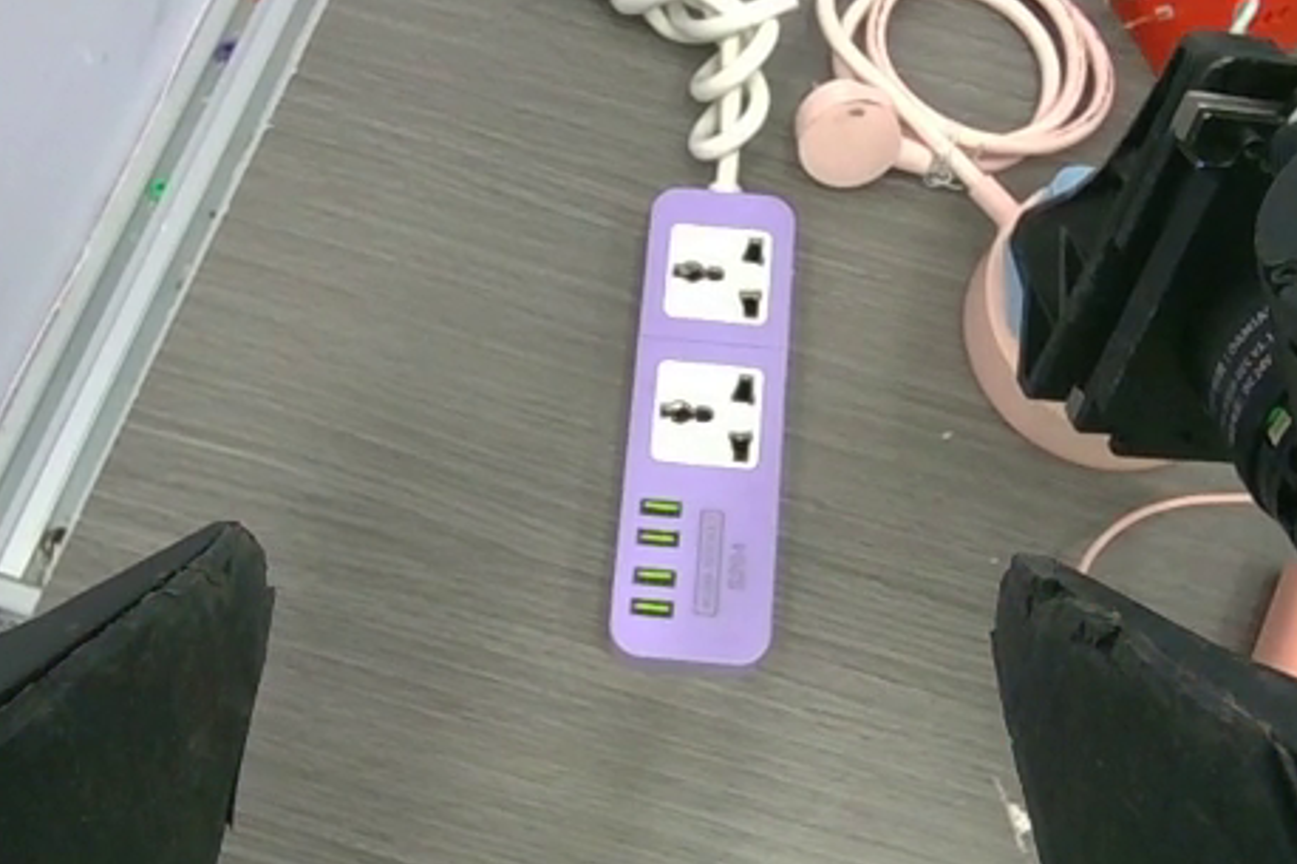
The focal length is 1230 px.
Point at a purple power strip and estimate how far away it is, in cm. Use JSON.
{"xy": [715, 344], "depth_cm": 39.8}
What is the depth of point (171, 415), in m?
0.42
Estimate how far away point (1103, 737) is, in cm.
11.4
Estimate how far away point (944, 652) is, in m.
0.40
